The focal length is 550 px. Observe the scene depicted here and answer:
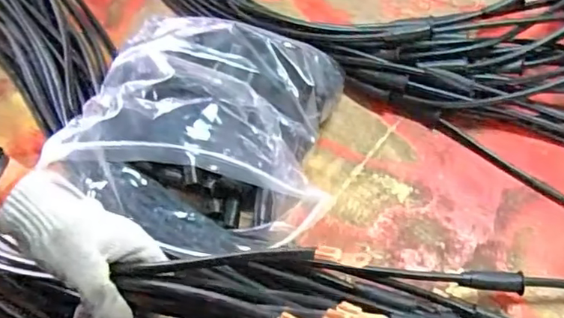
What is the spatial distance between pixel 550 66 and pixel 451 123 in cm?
16.2

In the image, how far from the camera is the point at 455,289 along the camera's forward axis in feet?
1.84

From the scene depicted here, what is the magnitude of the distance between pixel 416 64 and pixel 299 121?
18.2 cm

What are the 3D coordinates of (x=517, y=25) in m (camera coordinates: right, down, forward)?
(0.313, -0.178, 0.711)

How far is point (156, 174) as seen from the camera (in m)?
0.63

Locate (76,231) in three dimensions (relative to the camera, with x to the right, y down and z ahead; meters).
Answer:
(-0.155, 0.055, 0.428)

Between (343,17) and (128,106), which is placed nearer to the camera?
(128,106)

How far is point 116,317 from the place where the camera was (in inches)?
16.56

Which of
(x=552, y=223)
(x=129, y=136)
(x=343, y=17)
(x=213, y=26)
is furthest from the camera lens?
(x=343, y=17)

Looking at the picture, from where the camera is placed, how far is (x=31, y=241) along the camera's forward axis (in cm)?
42.8

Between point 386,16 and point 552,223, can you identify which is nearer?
point 552,223

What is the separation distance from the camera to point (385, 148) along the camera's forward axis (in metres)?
0.67

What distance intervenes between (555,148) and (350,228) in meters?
0.27

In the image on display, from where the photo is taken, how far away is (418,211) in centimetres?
61.6

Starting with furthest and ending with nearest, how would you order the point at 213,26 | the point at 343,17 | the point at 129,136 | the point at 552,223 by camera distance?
the point at 343,17 → the point at 213,26 → the point at 552,223 → the point at 129,136

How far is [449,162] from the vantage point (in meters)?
0.65

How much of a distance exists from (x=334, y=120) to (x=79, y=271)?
0.38m

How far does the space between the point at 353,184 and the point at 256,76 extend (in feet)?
0.56

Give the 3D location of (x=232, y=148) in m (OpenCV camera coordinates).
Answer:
(-0.043, -0.009, 0.484)

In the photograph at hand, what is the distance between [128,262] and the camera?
43.3 centimetres

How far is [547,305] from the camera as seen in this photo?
548mm

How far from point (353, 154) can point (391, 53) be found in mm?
142
